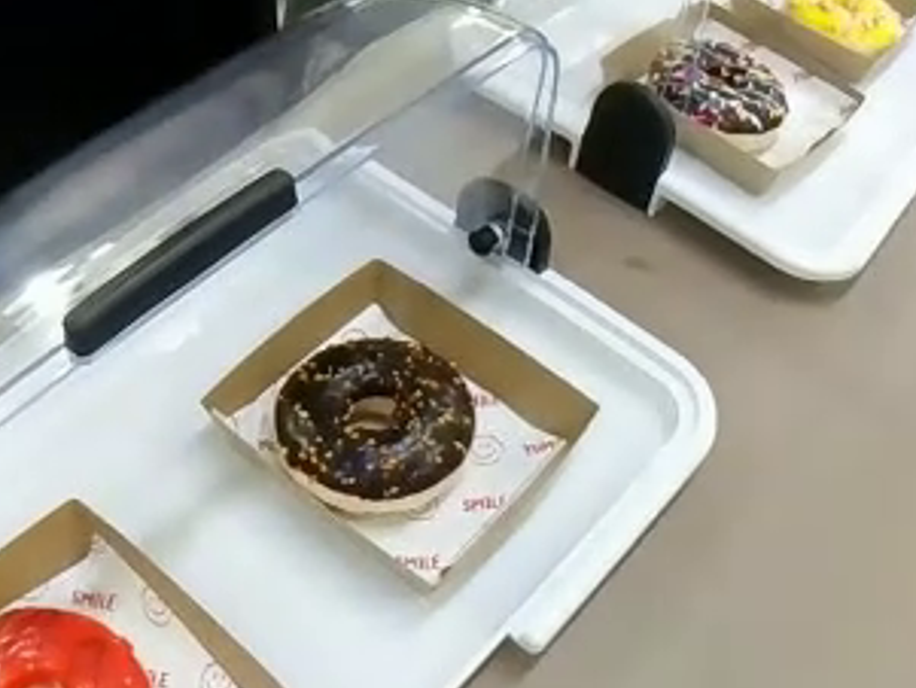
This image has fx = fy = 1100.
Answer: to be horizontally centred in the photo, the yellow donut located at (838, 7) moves left.
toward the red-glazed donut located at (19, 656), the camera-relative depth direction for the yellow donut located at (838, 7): closer
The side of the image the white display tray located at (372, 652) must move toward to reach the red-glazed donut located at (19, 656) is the left.
